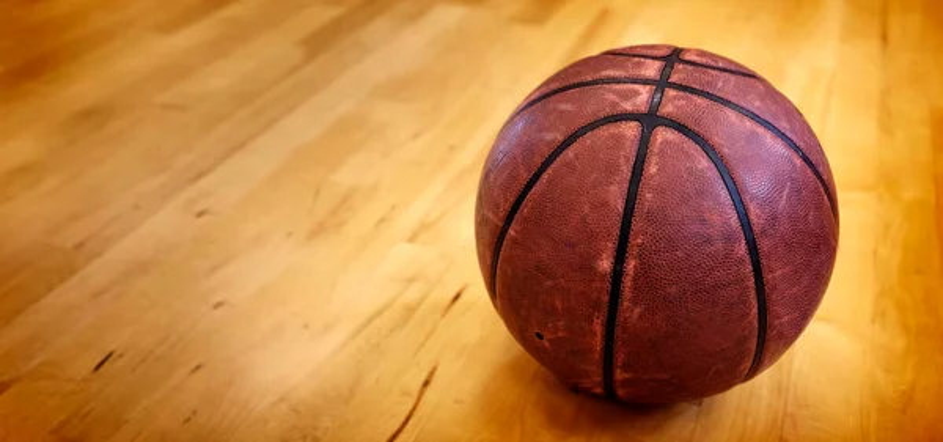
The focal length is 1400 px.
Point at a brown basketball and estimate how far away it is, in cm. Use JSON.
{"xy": [656, 225], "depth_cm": 91.0}
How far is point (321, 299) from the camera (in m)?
1.183
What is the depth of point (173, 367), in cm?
111.5
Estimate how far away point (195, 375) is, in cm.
110.6
